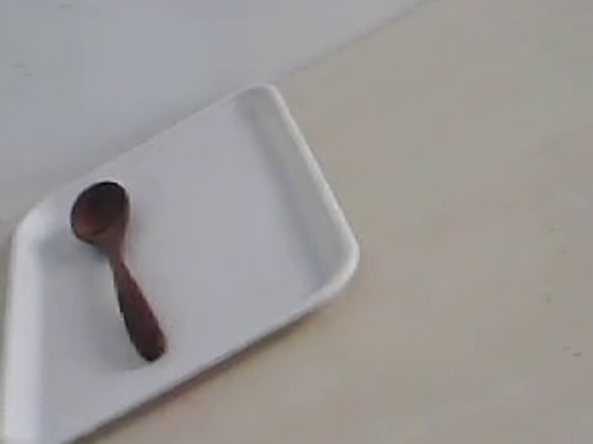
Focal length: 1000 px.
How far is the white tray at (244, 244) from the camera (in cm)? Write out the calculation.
Physical span ≈ 19.5 cm
Opposite edges: (4, 350), (321, 176)
Apparent span = √((321 − 4)² + (350 − 176)²) = 362 px
Distance = focal length × physical span / apparent span = 1000 × 19.5 / 362 = 53.9 cm
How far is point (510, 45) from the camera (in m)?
0.568
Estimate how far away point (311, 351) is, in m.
0.441
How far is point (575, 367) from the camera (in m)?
0.366
